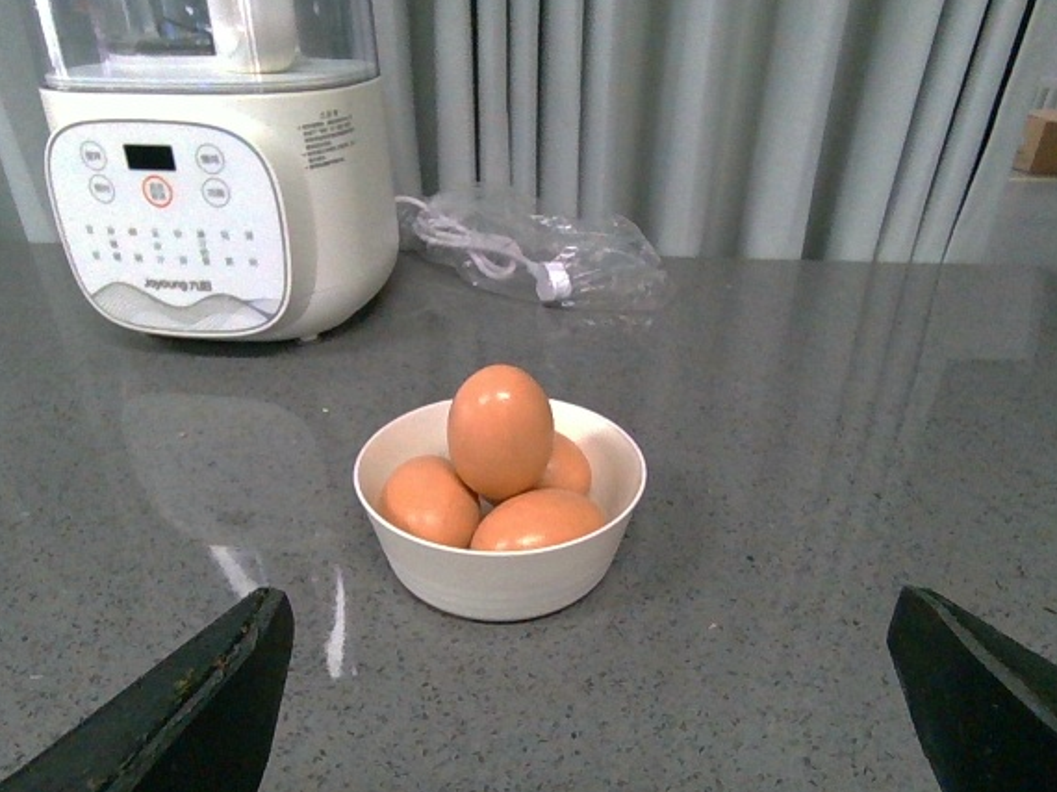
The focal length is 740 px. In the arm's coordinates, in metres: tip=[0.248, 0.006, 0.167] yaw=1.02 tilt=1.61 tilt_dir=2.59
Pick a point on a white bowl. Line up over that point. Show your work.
White bowl: pixel (501, 585)
Going straight down, the gripper lands: below the picture
Gap right in the picture: about -0.015 m
Gap up in the picture: about 0.134 m
Picture right, in the arm's axes = (cos(yaw), sin(yaw)) = (cos(1.02), sin(1.02)) = (0.523, 0.852)
Picture up, in the arm's axes = (-sin(yaw), cos(yaw)) = (-0.852, 0.523)
Move = gap right * picture right + gap up * picture up = -0.015 * (0.523, 0.852) + 0.134 * (-0.852, 0.523) = (-0.122, 0.057) m
Target = tip + move = (0.248, 0.006) + (-0.122, 0.057) = (0.126, 0.063) m
Distance to move = sqrt((-0.122)^2 + 0.057^2) = 0.135 m
Lined up before the move (within 0.02 m)? 0.135 >= 0.02, so no
